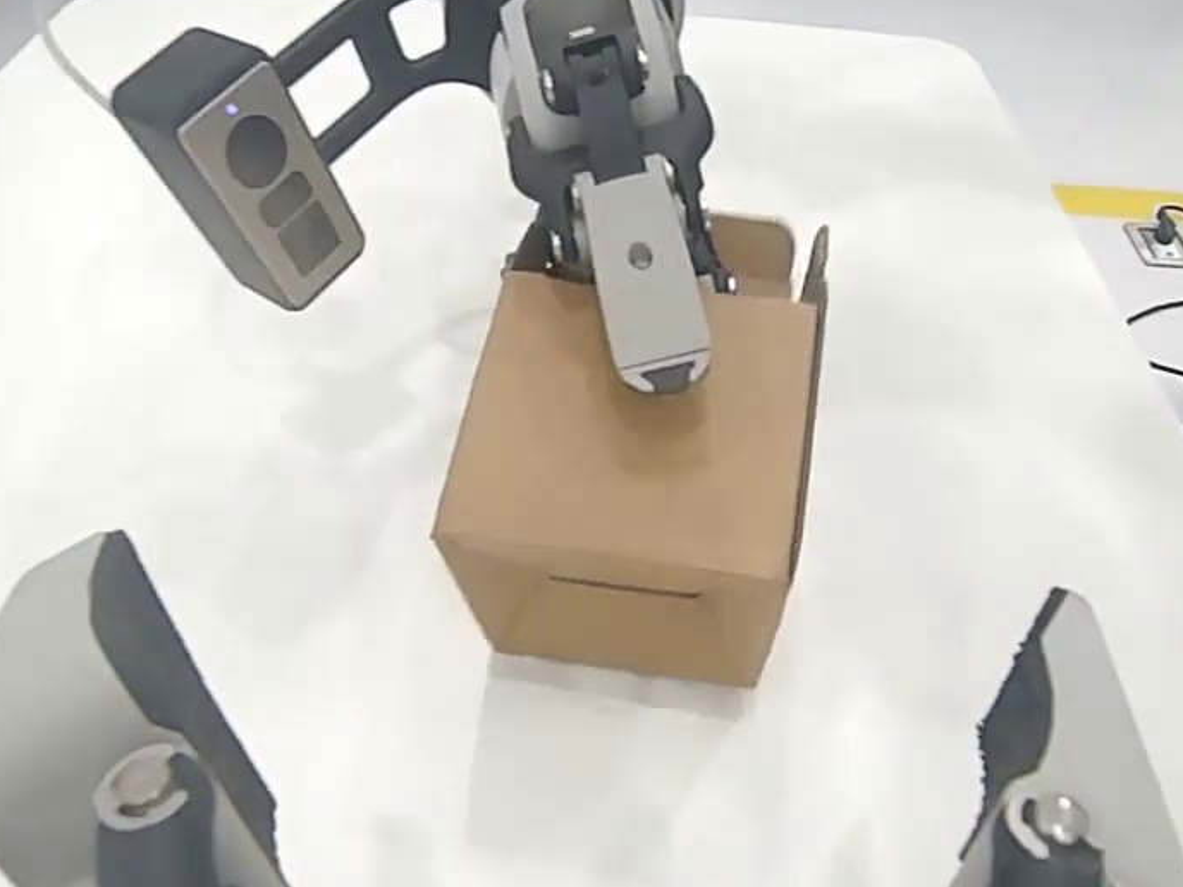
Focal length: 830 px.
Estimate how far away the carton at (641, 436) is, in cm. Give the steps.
Physical size ~ 8.3 cm
Edge pixels: (466, 410), (811, 463)
Size in pixels = sqrt((811 - 466)**2 + (463 - 410)**2) = 349 px
Distance = focal length * physical size / size in pixels = 830 * 8.3 / 349 = 19.7 cm
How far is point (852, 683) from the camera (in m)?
0.255
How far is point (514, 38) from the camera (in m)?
0.197
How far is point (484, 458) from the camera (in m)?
0.194
